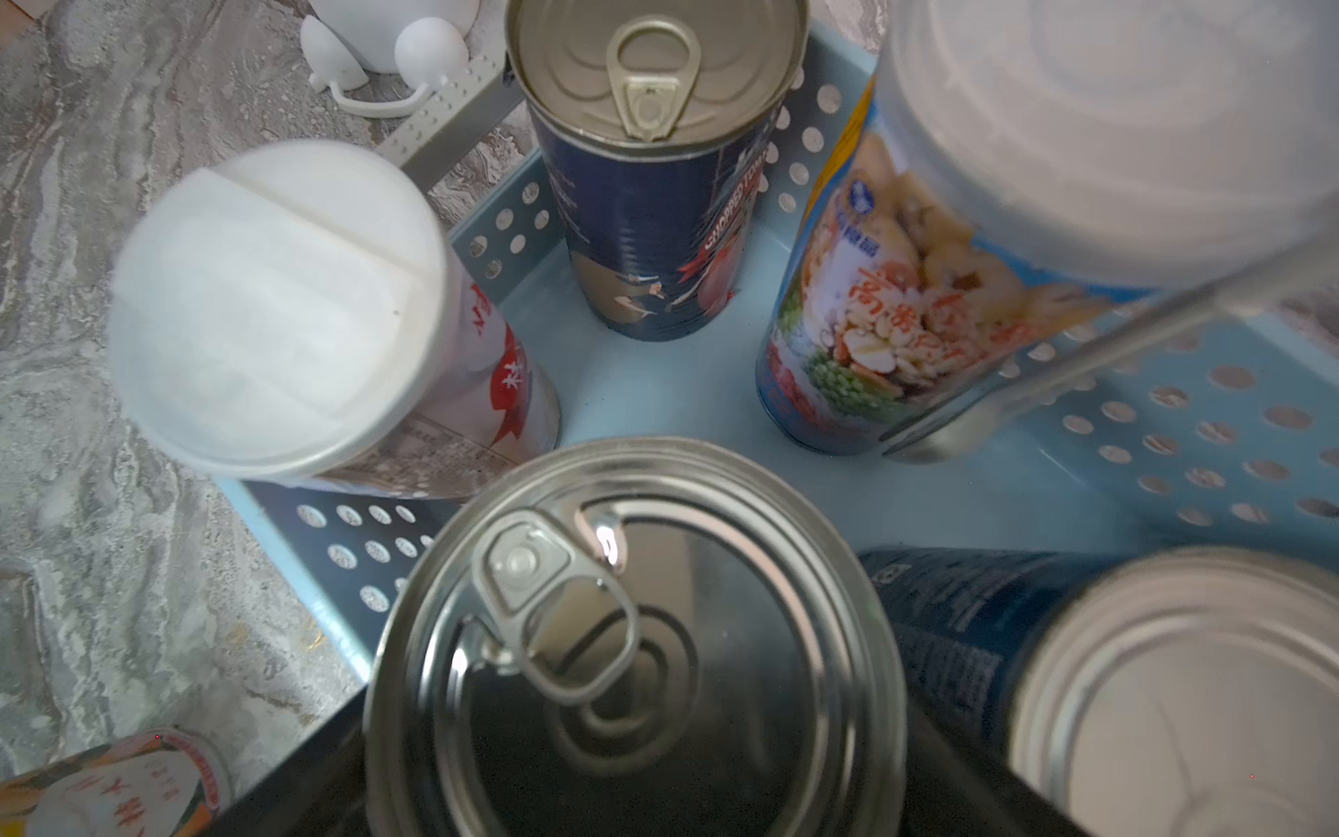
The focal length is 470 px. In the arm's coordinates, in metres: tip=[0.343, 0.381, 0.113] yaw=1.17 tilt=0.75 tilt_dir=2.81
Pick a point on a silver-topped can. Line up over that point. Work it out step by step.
Silver-topped can: pixel (648, 562)
Spot straight below the gripper: (663, 620)
Offset right in the image ≈ 0.003 m
Offset up in the image ≈ 0.022 m
Image right, in the arm's axes = (cos(yaw), sin(yaw)) = (cos(1.17), sin(1.17)) = (0.390, 0.921)
Image up, in the arm's axes = (-sin(yaw), cos(yaw)) = (-0.921, 0.390)
Move = offset right × image right + offset up × image up = 0.003 × (0.390, 0.921) + 0.022 × (-0.921, 0.390) = (-0.019, 0.011) m
New position = tip + move = (0.343, 0.381) + (-0.019, 0.011) = (0.324, 0.392) m
Distance to move = √((-0.019)² + 0.011²) = 0.022 m
Lined up before the move (within 0.02 m)? 0.022 ≥ 0.02, so no
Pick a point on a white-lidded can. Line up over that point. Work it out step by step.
White-lidded can: pixel (318, 358)
Spot straight below the gripper: (663, 620)
Offset right in the image ≈ -0.061 m
Offset up in the image ≈ 0.056 m
Image right, in the arm's axes = (cos(yaw), sin(yaw)) = (cos(1.17), sin(1.17)) = (0.390, 0.921)
Image up, in the arm's axes = (-sin(yaw), cos(yaw)) = (-0.921, 0.390)
Move = offset right × image right + offset up × image up = -0.061 × (0.390, 0.921) + 0.056 × (-0.921, 0.390) = (-0.075, -0.034) m
New position = tip + move = (0.343, 0.381) + (-0.075, -0.034) = (0.268, 0.347) m
Distance to move = √((-0.075)² + (-0.034)²) = 0.082 m
Lined up before the move (within 0.02 m)? 0.082 ≥ 0.02, so no
